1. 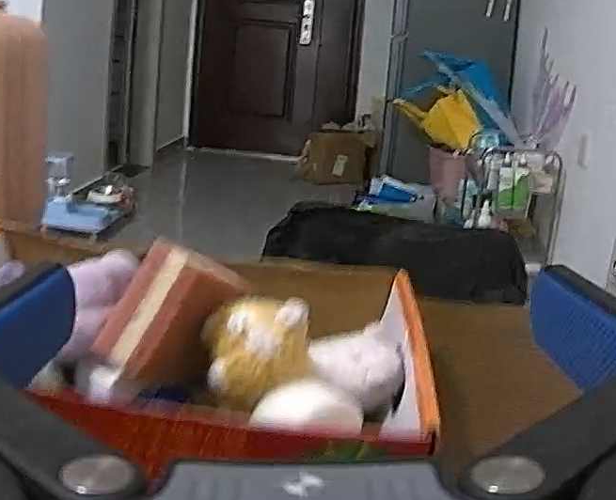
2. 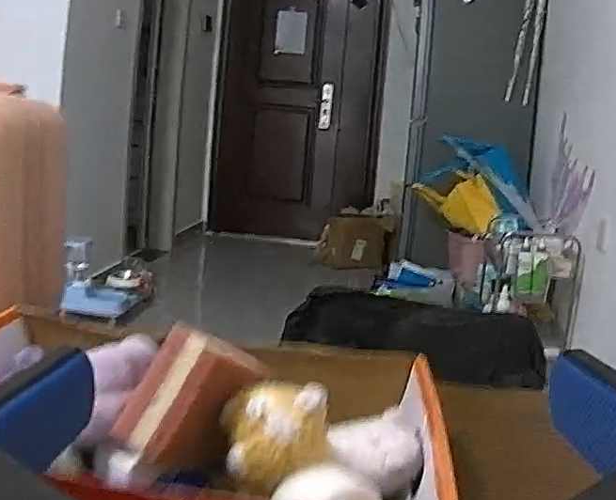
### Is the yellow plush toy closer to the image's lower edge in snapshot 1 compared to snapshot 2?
No

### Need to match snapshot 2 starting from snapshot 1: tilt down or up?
Up

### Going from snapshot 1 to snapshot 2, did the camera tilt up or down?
Up

